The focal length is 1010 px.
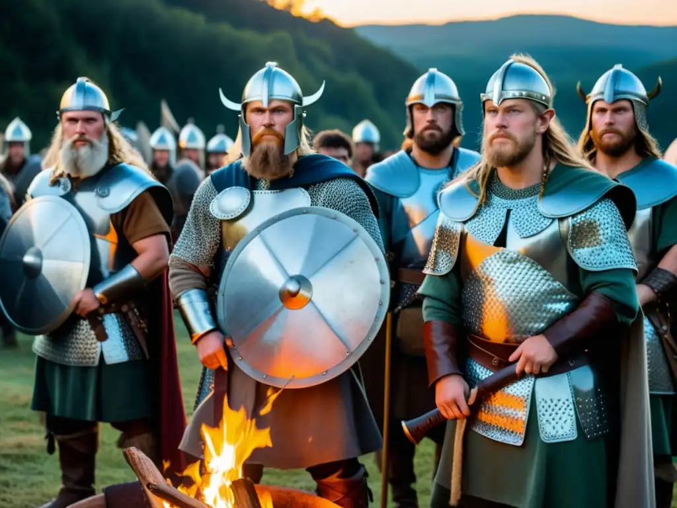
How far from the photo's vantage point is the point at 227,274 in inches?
135

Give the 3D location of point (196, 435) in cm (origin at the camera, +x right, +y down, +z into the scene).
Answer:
(-50, 64, 354)

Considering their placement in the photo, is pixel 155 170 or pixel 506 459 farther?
pixel 155 170

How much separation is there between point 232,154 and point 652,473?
1.95 m

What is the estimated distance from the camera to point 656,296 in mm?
3914

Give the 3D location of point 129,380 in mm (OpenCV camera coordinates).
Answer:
(-888, 534, 4289)

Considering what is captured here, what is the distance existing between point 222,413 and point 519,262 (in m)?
1.19

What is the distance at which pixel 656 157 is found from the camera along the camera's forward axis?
4.25m

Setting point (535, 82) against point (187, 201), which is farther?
point (187, 201)

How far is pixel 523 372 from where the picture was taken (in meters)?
2.96

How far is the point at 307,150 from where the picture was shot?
3748mm

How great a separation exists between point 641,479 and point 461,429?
55cm

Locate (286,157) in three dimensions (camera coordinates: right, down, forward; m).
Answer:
(-0.18, -0.34, 3.58)

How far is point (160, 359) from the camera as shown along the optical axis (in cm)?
443

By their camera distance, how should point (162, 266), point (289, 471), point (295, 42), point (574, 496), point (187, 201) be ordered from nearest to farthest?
point (574, 496) → point (162, 266) → point (289, 471) → point (187, 201) → point (295, 42)

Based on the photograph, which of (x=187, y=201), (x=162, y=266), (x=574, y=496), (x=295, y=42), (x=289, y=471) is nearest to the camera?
(x=574, y=496)

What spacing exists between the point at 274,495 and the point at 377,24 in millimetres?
22506

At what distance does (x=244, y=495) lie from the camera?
108 inches

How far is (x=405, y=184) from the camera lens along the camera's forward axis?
15.4ft

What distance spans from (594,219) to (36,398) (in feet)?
8.57

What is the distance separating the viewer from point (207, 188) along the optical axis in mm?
3682

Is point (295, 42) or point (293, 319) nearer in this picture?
point (293, 319)

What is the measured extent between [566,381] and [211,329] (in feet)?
3.92
